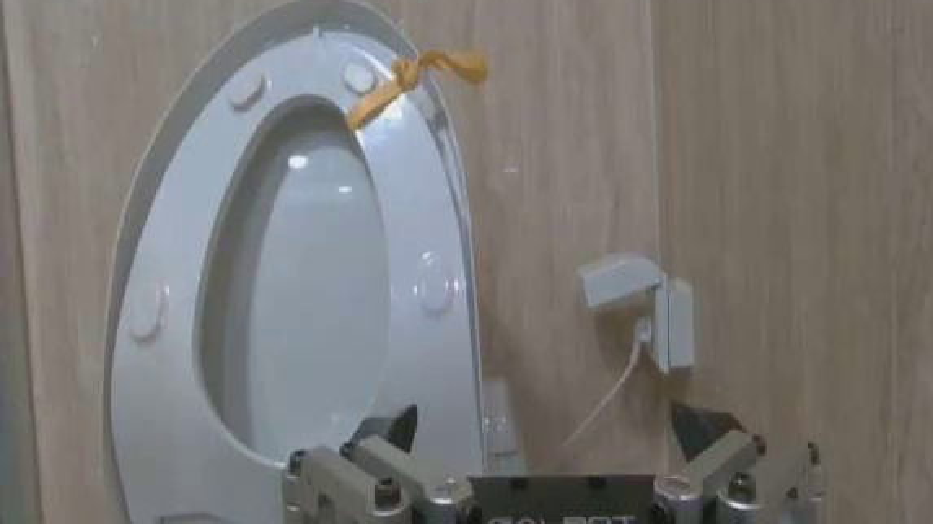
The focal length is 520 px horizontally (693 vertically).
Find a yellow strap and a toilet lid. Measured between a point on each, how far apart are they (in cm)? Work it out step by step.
Yellow strap: at (385, 95), depth ≈ 57.5 cm
Toilet lid: at (290, 246), depth ≈ 60.0 cm
Offset in the image plane ≈ 17.0 cm
Depth offset = 60.0 − 57.5 = 2.5 cm
Straight-line distance = √(offset in the image plane² + depth offset²) = √(17.0² + 2.5²) = 17.2 cm
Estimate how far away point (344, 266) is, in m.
0.597
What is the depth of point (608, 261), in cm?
79.1
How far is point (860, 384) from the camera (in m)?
0.396
